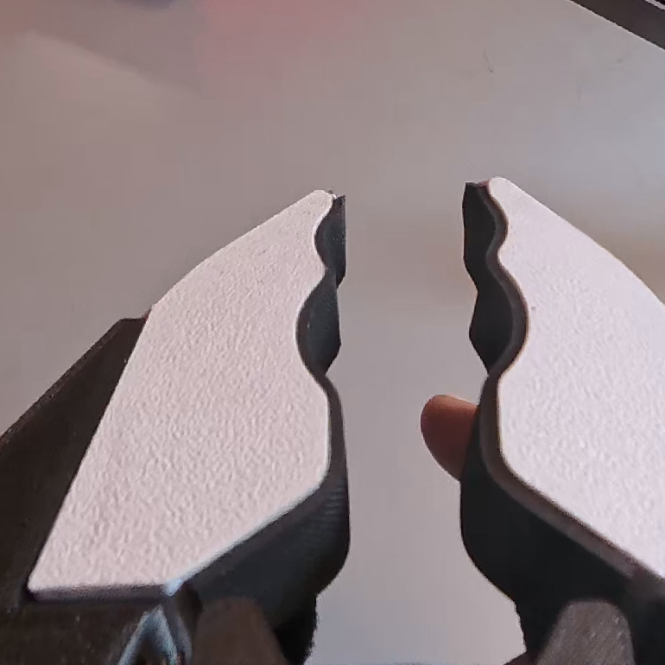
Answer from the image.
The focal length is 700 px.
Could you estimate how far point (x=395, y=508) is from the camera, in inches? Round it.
8 in
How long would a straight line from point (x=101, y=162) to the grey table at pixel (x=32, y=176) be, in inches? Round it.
1 in
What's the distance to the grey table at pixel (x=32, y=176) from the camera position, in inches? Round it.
11 in
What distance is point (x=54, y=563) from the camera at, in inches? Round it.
3 in
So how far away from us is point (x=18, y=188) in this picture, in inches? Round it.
11 in
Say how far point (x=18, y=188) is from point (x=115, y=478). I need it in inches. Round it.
9 in
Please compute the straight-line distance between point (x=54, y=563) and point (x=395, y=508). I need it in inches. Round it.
6 in
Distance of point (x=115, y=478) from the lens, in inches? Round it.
3 in
